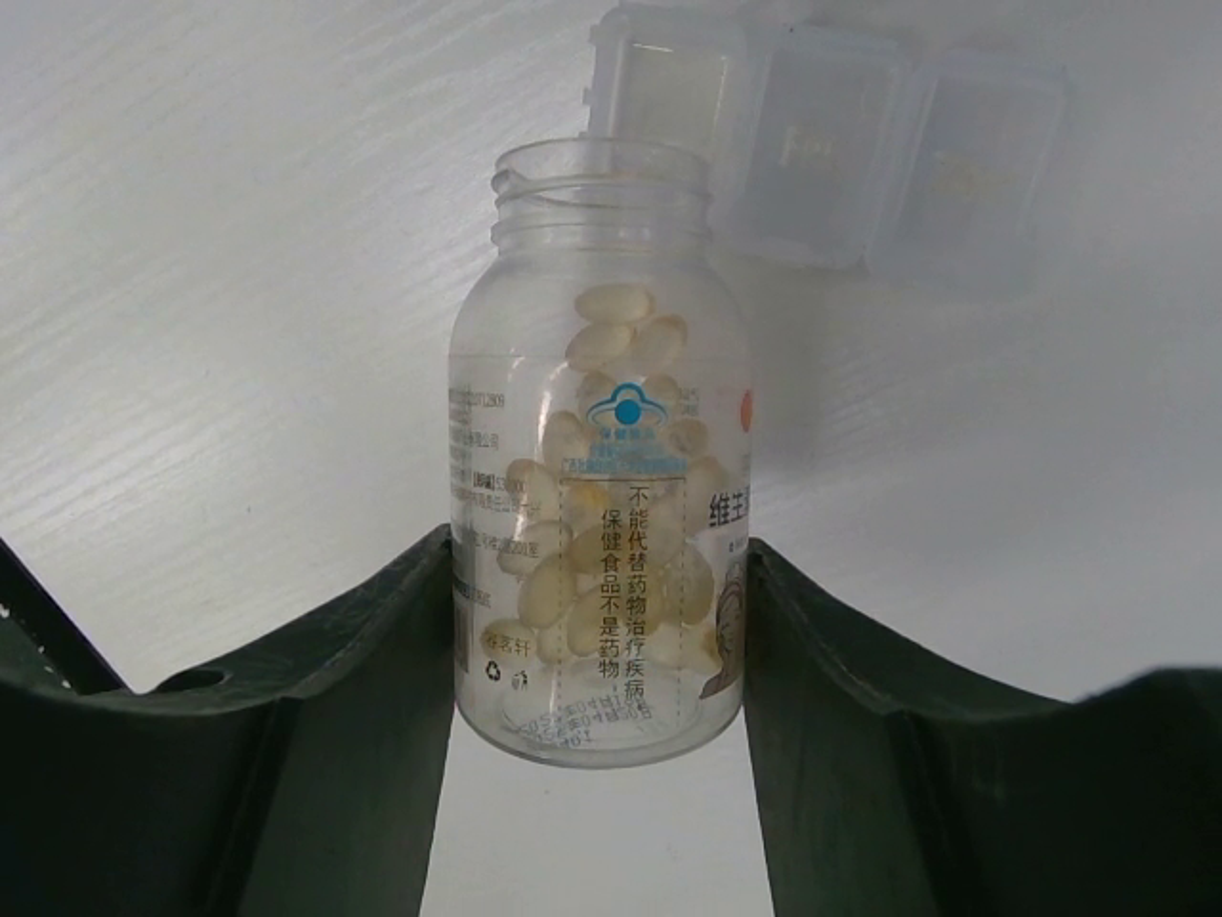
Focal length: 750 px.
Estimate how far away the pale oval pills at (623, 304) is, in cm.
11.0
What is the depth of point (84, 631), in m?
0.24
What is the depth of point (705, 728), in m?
0.11
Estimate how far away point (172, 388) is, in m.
0.20
